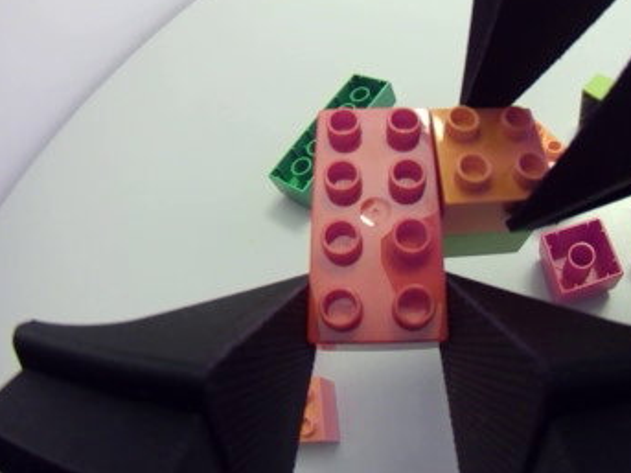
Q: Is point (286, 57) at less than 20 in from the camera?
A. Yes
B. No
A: A. Yes
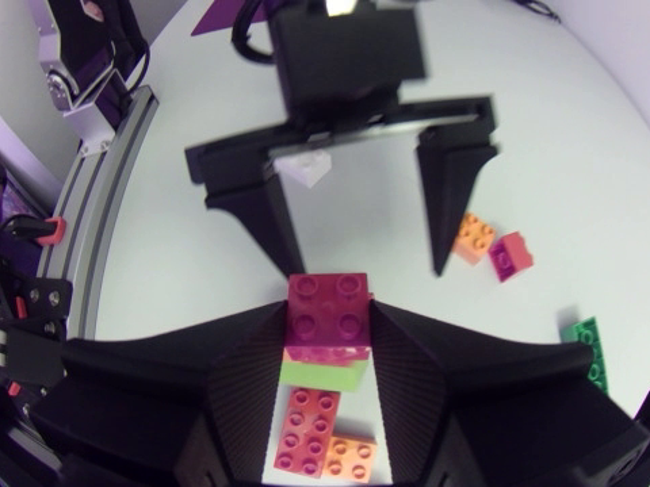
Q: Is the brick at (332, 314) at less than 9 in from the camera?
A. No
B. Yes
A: B. Yes
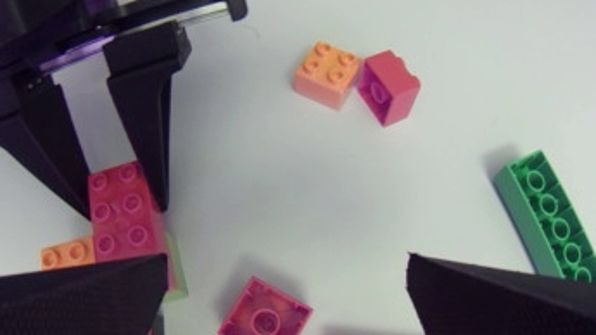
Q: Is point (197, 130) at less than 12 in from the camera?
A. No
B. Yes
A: B. Yes
